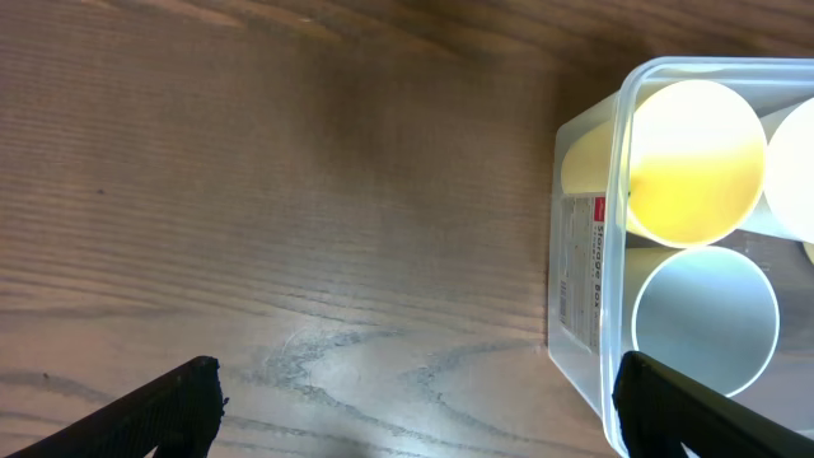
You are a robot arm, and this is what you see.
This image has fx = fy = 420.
Compared with the fingertips, the container at 772,82 sits off to the side by 17.1 cm to the right.
Relative to the jaws, the side-to-side position of the label at 580,234 is 9.3 cm to the right.
From the current fingertip position, the yellow cup at 700,139 is reached by moving 15.2 cm to the right, 2.1 cm up and 14.3 cm forward.
The label at 580,234 has a depth from the camera of 22.5 cm.
In this camera frame, the fingers aim at the container at 772,82 once they move up.
